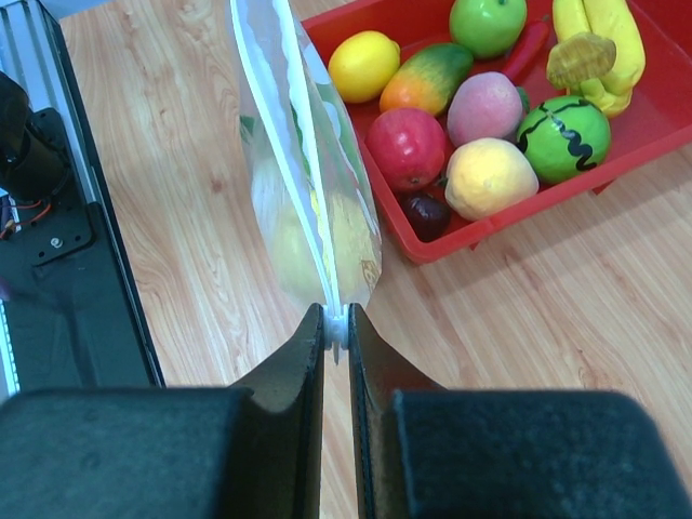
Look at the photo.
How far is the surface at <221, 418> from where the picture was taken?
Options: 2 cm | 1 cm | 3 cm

3 cm

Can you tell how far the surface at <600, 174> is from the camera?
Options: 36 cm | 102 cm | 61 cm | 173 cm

36 cm

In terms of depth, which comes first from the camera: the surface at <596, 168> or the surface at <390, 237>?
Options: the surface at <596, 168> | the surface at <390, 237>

the surface at <596, 168>

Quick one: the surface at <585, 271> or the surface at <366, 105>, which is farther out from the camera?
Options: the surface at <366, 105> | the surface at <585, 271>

the surface at <366, 105>

